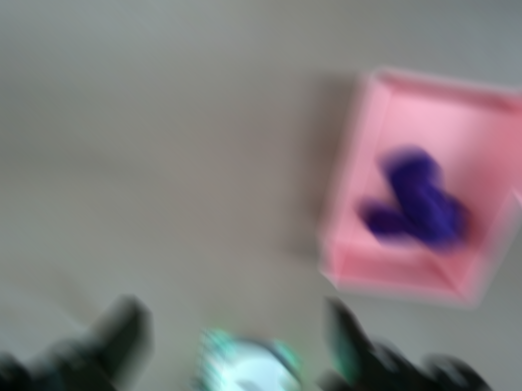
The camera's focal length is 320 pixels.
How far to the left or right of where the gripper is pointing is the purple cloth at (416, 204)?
0.252 meters right.
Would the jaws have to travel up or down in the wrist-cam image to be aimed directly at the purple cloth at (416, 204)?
Up.
